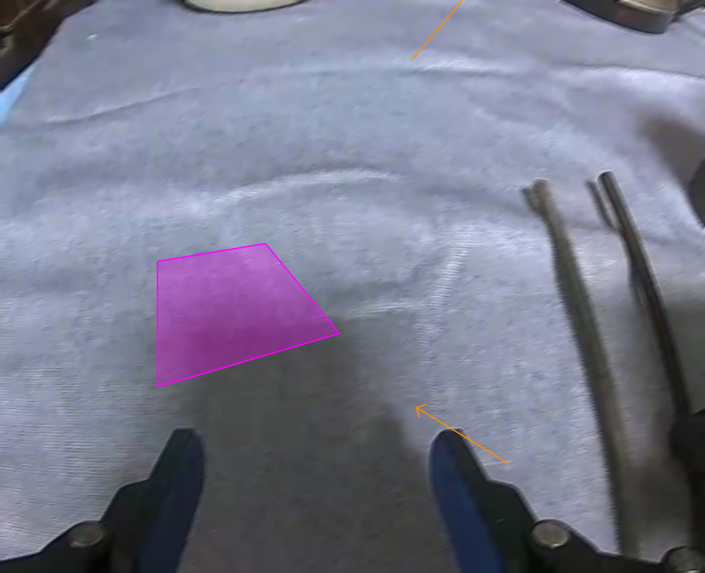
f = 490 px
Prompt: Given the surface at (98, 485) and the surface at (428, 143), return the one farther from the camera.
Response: It would be the surface at (428, 143).

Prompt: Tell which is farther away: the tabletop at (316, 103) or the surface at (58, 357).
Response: The tabletop at (316, 103) is further.

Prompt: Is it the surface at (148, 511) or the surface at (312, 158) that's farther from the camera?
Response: It's the surface at (312, 158).

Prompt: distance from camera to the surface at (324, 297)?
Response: Its depth is about 19.7 centimeters.

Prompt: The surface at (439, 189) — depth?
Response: Somewhere near 22.9 centimeters.

